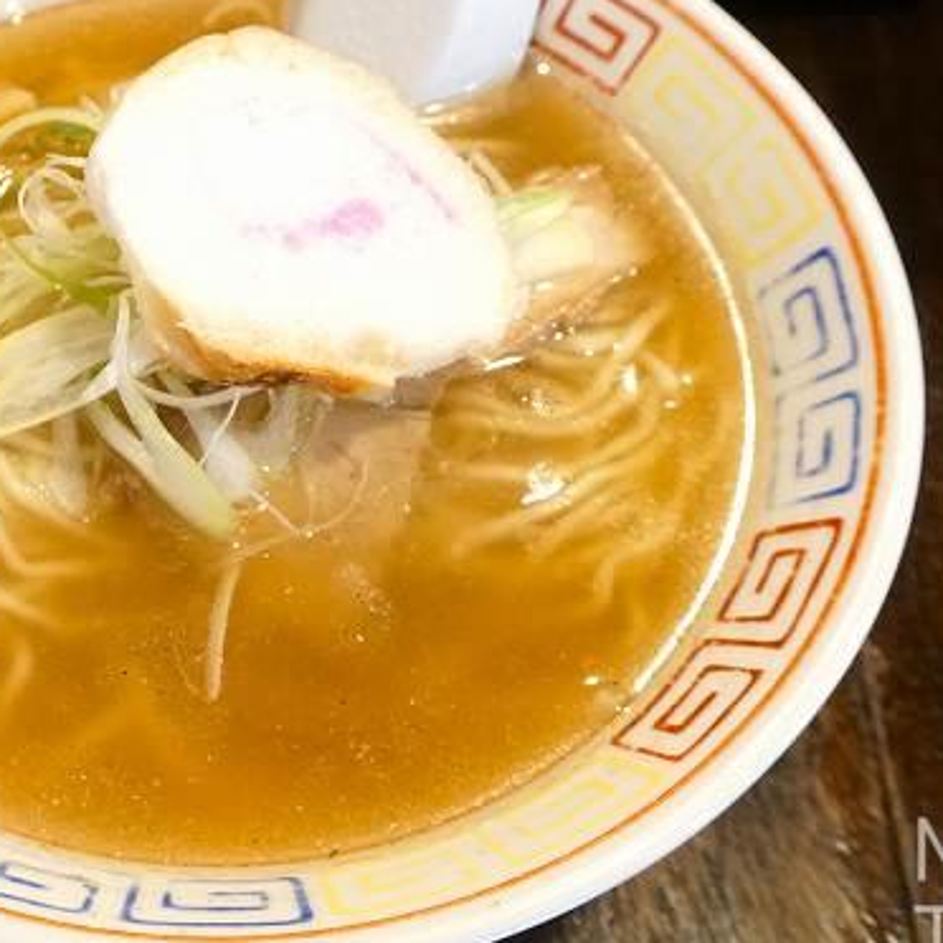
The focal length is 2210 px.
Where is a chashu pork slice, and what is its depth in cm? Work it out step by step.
Pixel: (297, 221)
Opposite edges: (115, 115), (500, 338)
Apparent size = √((500 − 115)² + (338 − 115)²) = 445 px
Actual size ≈ 6.6 cm
Distance from the camera = focal length × actual size ÷ apparent size = 2210 × 6.6 ÷ 445 = 32.8 cm
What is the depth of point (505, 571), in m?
0.34
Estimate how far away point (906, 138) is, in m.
0.44
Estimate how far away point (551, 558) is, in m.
0.34
